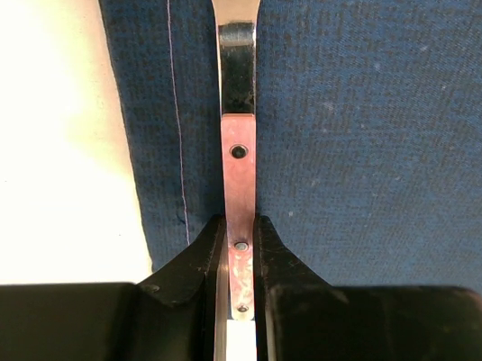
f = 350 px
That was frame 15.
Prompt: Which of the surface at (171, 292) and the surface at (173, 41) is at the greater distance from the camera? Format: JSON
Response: {"estimate": "surface at (173, 41)"}

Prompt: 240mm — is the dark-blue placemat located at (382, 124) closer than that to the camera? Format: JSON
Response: {"estimate": true}

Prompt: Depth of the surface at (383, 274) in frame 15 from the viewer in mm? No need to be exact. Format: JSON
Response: {"estimate_mm": 180}

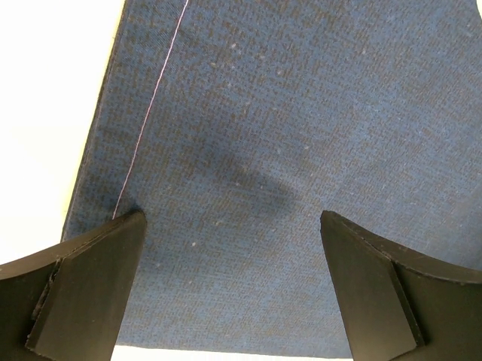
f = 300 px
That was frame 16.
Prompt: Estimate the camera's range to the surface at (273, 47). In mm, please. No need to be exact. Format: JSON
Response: {"estimate_mm": 127}

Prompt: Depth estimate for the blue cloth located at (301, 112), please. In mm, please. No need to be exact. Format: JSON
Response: {"estimate_mm": 145}

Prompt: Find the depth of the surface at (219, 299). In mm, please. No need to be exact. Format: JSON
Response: {"estimate_mm": 191}

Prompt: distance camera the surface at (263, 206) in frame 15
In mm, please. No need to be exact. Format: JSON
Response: {"estimate_mm": 152}

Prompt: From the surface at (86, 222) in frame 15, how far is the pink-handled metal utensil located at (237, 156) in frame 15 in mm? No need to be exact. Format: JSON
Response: {"estimate_mm": 85}

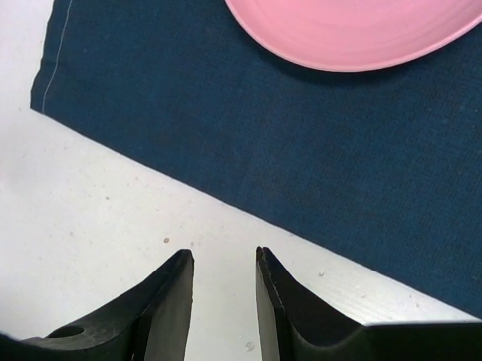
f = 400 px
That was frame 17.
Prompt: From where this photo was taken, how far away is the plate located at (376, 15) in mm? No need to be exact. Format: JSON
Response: {"estimate_mm": 249}

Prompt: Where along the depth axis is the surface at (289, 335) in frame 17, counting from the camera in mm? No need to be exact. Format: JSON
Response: {"estimate_mm": 67}

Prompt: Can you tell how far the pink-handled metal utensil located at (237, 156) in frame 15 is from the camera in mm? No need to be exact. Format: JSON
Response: {"estimate_mm": 123}

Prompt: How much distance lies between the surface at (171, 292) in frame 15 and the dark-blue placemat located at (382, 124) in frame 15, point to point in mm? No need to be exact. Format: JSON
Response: {"estimate_mm": 95}

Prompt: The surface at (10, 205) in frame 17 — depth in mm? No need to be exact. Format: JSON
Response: {"estimate_mm": 399}

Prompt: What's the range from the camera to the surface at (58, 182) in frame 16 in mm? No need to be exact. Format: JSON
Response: {"estimate_mm": 132}

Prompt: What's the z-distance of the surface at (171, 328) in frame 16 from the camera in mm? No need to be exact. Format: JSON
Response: {"estimate_mm": 194}

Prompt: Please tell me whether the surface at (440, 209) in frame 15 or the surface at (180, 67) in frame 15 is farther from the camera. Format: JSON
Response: {"estimate": "surface at (440, 209) in frame 15"}

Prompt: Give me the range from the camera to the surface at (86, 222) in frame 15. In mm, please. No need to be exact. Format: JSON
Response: {"estimate_mm": 164}

